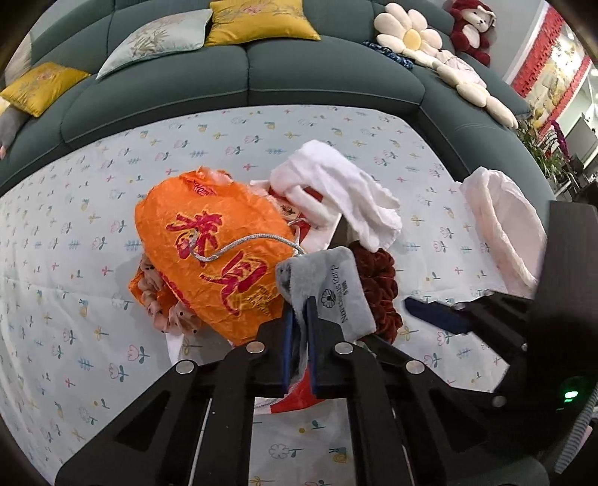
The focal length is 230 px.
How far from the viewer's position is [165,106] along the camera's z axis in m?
0.524

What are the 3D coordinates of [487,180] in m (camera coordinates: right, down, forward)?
(0.324, -0.109, 0.287)

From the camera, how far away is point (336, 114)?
0.336m

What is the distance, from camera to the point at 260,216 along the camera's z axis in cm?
13.9

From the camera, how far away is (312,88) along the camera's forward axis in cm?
62.4

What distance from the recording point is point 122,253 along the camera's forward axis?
0.602 feet

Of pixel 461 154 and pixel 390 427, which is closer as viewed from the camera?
pixel 390 427

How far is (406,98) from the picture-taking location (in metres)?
0.708

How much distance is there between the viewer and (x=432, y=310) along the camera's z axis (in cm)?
14.3

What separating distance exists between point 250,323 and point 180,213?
79 mm

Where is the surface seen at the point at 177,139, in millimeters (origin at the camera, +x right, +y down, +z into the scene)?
(-170, -145, 265)

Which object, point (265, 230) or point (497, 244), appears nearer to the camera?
point (265, 230)

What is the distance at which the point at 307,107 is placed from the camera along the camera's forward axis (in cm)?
33.5

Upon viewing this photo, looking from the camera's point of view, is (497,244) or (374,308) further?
(497,244)

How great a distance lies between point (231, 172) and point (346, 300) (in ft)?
0.621

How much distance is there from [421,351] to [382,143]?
0.962 feet

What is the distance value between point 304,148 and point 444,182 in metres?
0.251

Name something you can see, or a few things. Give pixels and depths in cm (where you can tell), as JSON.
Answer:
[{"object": "crumpled orange bag", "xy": [208, 251], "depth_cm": 12.5}, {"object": "flowered tablecloth", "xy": [75, 209]}, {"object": "grey drawstring pouch", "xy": [336, 288], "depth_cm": 15.3}, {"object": "white cloth", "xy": [336, 187], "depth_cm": 18.7}, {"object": "dark green sofa", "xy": [299, 64], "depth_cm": 57.1}]
